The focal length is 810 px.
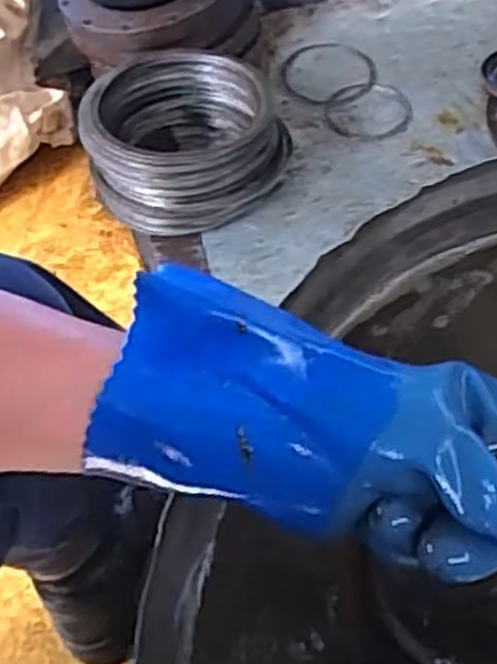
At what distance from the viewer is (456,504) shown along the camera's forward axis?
1.015 ft

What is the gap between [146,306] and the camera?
0.337 meters

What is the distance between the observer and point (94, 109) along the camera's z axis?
3.021 ft

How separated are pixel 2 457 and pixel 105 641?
445 mm

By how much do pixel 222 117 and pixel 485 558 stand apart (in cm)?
84.3

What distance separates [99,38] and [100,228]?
24.5cm

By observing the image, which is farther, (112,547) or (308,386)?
(112,547)

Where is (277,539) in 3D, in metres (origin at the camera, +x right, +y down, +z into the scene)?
(0.019, 0.115, 0.495)

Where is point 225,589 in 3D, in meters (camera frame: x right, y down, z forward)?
(-0.010, 0.139, 0.486)

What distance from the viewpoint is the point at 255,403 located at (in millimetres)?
336

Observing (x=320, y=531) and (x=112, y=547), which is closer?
(x=320, y=531)

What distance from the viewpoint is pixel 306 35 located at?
3.834ft

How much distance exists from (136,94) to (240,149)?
223 millimetres

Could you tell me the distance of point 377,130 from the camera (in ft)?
3.474

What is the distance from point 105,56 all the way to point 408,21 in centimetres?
46.3

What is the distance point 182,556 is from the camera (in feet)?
1.541

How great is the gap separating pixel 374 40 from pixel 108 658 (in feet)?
2.823

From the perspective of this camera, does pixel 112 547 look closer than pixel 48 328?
No

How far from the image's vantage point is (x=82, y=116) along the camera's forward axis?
93.2 cm

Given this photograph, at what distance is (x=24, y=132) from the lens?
1029 millimetres

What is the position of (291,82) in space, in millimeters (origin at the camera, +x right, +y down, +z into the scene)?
(60, -357, 1126)
